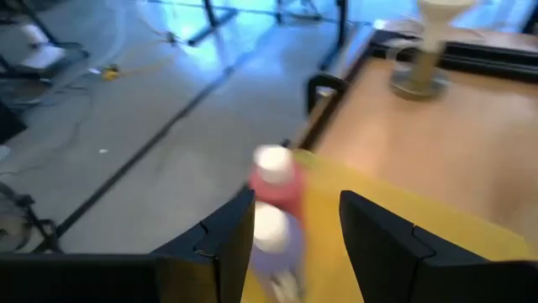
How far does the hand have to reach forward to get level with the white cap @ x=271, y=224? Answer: 2.3 inches
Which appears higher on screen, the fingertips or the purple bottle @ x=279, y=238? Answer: the fingertips
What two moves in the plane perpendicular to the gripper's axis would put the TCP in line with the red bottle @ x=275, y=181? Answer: left: 0.3 inches and down: 1.6 inches
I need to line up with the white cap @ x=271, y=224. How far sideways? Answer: left: 0.4 inches
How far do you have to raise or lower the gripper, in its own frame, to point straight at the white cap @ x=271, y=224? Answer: down: 2.0 inches
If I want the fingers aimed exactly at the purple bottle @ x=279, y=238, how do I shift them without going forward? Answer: left: 0.2 inches and down: 2.4 inches
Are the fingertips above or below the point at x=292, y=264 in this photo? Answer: above
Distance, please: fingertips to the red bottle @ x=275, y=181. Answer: 4.5 inches
